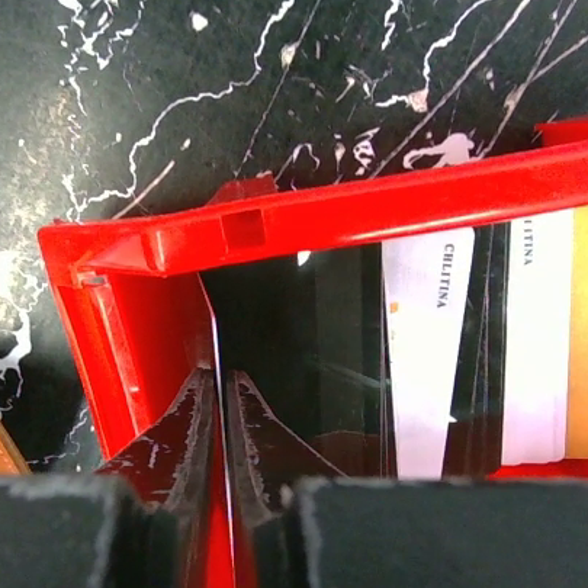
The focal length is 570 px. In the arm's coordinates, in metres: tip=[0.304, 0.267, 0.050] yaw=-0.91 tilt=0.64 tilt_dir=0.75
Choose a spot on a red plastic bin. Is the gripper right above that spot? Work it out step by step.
Red plastic bin: at (129, 298)
Where the gripper would land: (229, 351)
Gap right in the image ≈ -0.023 m
Gap up in the image ≈ 0.024 m
Image right, in the arm's axes = (cos(yaw), sin(yaw)) = (cos(-0.91), sin(-0.91)) = (0.614, -0.790)
Image up, in the arm's axes = (-sin(yaw), cos(yaw)) = (0.790, 0.614)
Move = gap right · image right + gap up · image up = -0.023 · (0.614, -0.790) + 0.024 · (0.790, 0.614) = (0.005, 0.033) m
New position = tip + move = (0.304, 0.267) + (0.005, 0.033) = (0.309, 0.300) m
Distance to move = √(0.005² + 0.033²) = 0.033 m
Lined up (within 0.02 m)? 0.033 ≥ 0.02, so no
